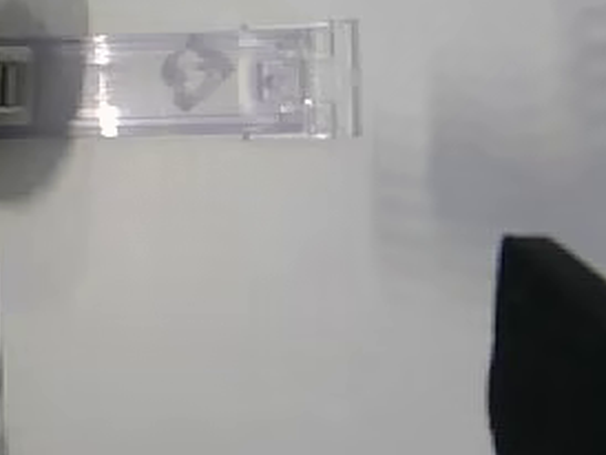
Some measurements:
From the lens, pixel (147, 93) is about 13.8 inches away.
Pixel (412, 186) lies at roughly 13.6 inches from the camera.
The z-distance from the camera to pixel (113, 352) is 14.1 inches.
